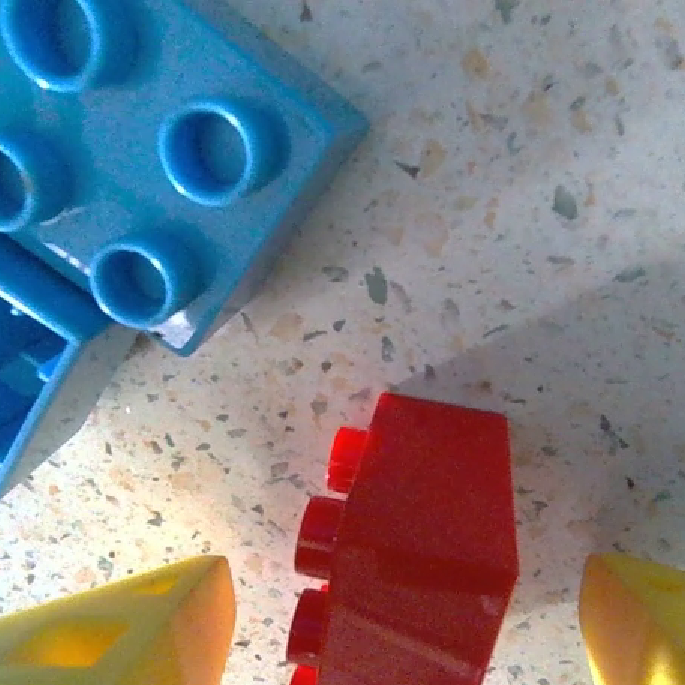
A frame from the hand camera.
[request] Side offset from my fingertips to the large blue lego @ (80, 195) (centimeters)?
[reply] 3.3 centimeters left
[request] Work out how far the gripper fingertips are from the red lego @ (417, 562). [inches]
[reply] About 1.4 inches
